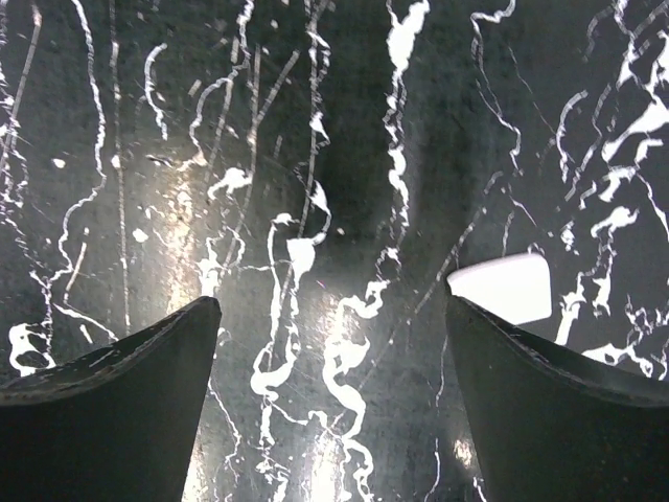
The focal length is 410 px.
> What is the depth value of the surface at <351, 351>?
The distance between the lens and the surface at <351, 351> is 222 mm.
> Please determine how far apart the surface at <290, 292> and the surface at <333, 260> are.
The Euclidean distance from the surface at <290, 292> to the surface at <333, 260> measures 28 mm.
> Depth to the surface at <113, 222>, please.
The camera sees the surface at <113, 222> at a depth of 200 mm.
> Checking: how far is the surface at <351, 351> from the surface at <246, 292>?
The estimated distance from the surface at <246, 292> to the surface at <351, 351> is 65 mm.
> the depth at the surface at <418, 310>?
From the viewpoint of this photo, the surface at <418, 310> is 215 mm away.
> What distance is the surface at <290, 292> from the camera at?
The depth of the surface at <290, 292> is 211 mm.
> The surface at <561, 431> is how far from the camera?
In camera coordinates, the surface at <561, 431> has a depth of 75 mm.
